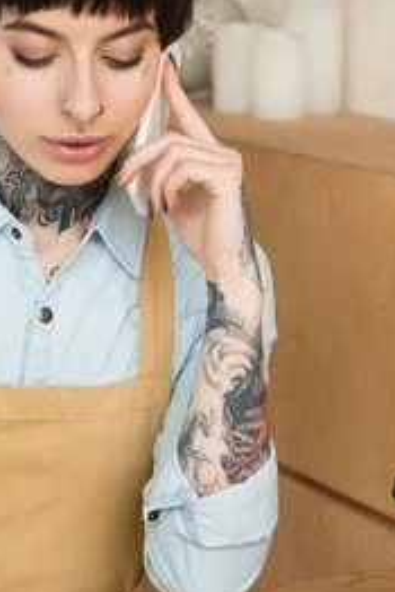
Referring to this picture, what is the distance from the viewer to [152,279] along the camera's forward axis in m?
1.81

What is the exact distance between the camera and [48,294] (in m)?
1.77

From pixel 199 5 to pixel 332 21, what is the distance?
0.27 m

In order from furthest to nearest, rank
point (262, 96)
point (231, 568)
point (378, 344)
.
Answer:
point (262, 96) > point (378, 344) > point (231, 568)

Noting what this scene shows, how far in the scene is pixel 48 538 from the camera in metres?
1.77

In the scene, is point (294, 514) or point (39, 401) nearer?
point (39, 401)

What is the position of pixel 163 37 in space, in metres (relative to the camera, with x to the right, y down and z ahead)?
(-0.03, -0.24, 1.71)

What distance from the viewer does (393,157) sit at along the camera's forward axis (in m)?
2.11

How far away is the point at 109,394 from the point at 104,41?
0.35 m

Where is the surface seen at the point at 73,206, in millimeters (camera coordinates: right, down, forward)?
(-124, -89, 1799)

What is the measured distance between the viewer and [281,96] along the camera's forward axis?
2508mm

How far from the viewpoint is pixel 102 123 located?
1637 mm

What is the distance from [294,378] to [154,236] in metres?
0.41

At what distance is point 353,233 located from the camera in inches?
80.0

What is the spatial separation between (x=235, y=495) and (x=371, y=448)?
17.0 inches

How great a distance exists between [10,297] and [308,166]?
0.50 metres

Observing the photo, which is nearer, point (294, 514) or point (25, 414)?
point (25, 414)

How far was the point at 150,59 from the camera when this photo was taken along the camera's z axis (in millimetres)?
1660

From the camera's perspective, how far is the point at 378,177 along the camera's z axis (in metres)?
1.99

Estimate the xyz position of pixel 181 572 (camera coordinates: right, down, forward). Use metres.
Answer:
(-0.01, 0.24, 1.58)

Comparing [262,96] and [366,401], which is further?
[262,96]

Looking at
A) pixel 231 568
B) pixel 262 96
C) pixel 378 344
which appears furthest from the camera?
pixel 262 96

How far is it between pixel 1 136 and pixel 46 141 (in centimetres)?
15
